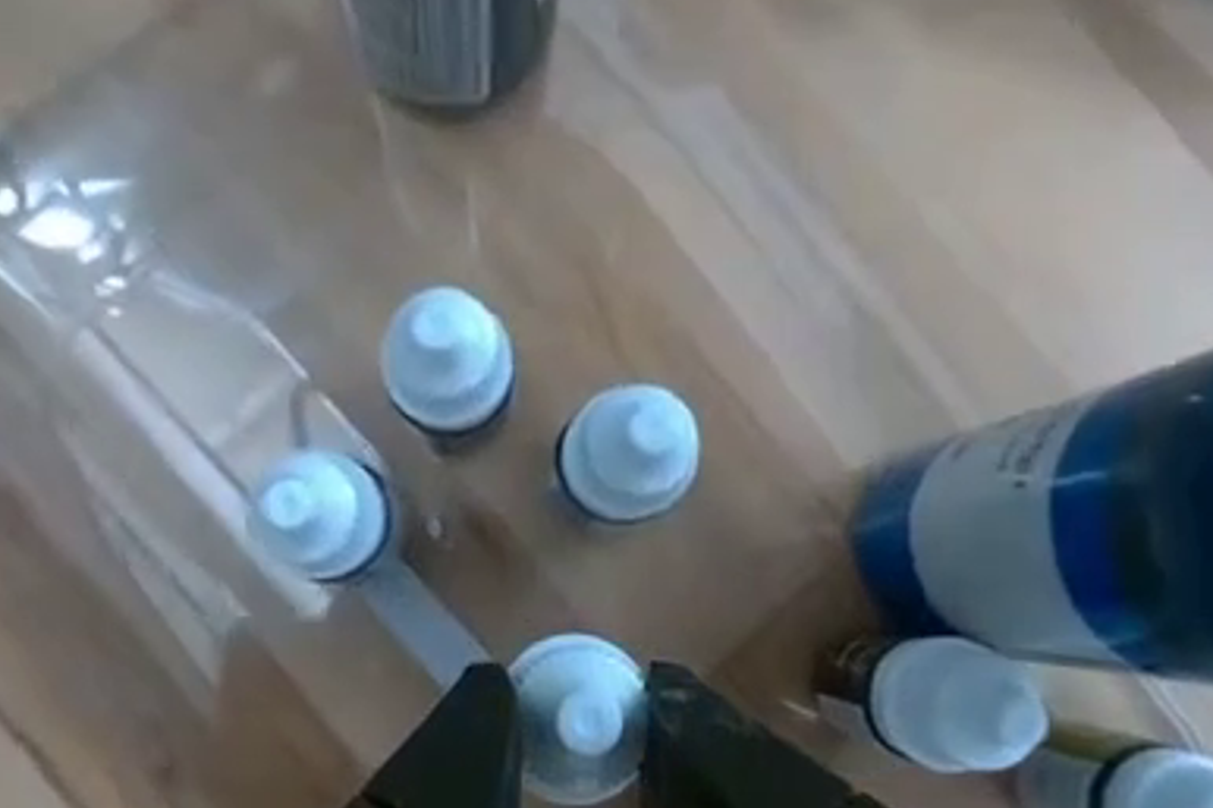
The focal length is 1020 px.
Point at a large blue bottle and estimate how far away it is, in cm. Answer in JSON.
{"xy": [1202, 526], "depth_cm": 9.2}
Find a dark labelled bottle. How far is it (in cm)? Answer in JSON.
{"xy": [454, 20], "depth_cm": 14.3}
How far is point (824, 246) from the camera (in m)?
0.176
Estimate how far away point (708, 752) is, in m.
0.082
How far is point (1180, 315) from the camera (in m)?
0.176
